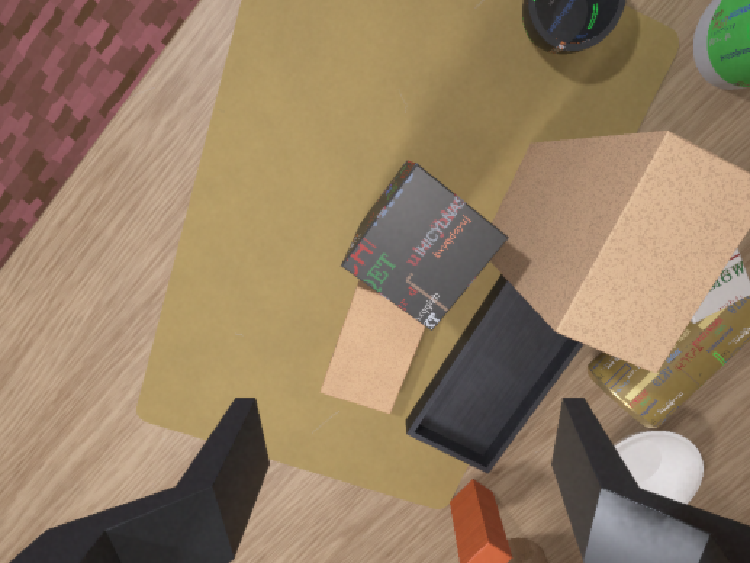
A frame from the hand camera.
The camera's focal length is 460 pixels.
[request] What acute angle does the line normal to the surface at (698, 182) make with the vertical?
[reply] approx. 0°
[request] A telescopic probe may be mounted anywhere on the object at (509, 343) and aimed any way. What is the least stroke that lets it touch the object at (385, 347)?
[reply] approx. 2.1cm
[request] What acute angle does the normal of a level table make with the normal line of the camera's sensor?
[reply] approx. 15°
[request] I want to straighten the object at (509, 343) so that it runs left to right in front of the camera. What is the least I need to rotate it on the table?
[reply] approx. 61°
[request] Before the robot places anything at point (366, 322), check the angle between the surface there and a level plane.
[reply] approx. 0°
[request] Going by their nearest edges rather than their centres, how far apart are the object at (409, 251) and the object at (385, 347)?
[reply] approx. 2.6cm
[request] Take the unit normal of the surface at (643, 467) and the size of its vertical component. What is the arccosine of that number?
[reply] approx. 0°
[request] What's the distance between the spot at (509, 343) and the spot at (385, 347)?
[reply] approx. 10.3cm
